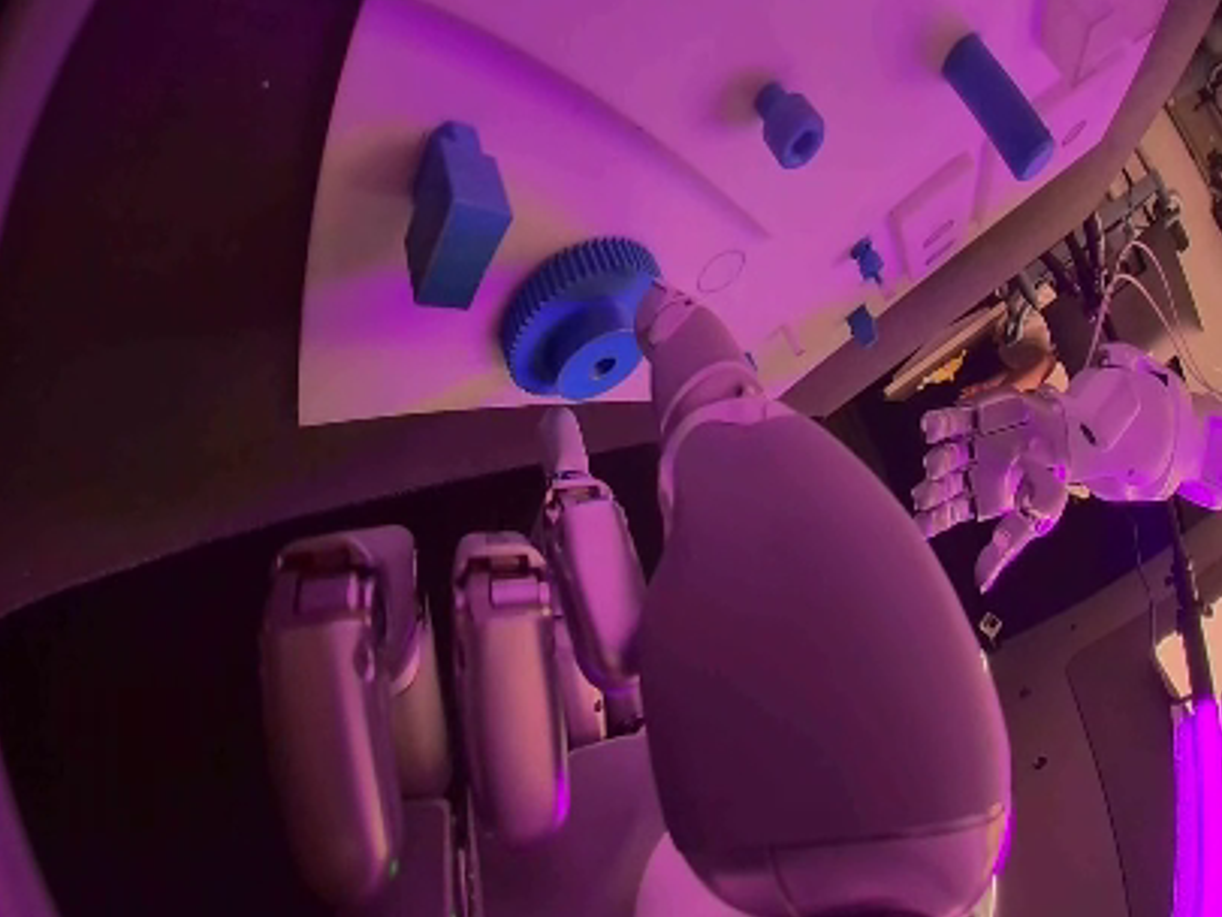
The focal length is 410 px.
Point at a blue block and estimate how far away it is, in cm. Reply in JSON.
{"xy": [460, 221], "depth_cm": 5.6}
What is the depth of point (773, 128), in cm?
7.4
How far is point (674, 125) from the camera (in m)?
0.078
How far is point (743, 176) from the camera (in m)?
0.102
